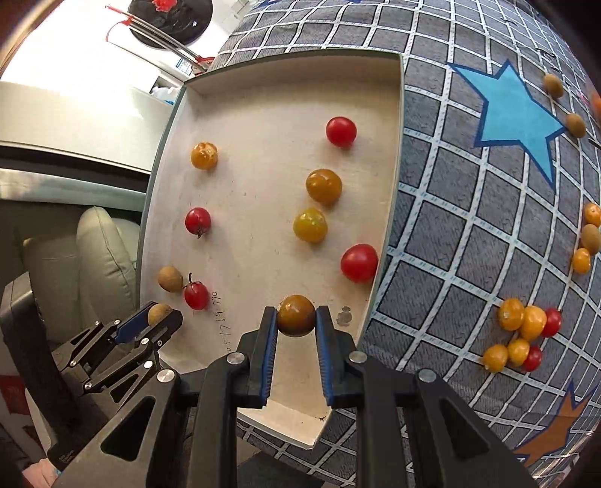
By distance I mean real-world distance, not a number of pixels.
Now find how far point 394,261 is from point 458,317.
6.2 cm
i need the depth for point 458,317
12.4 cm
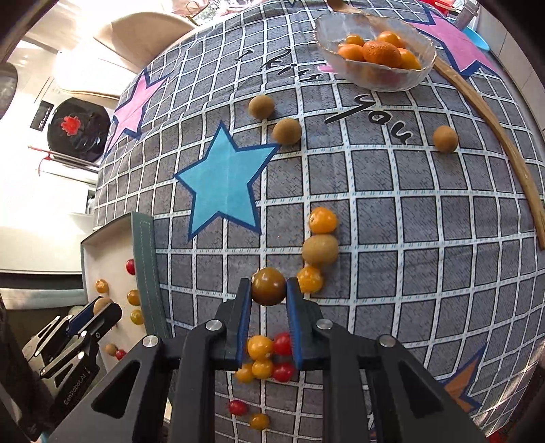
Now find how far point 290,268 is from point 341,177.
8.9 cm
i need the depth for point 289,80
18.7 cm
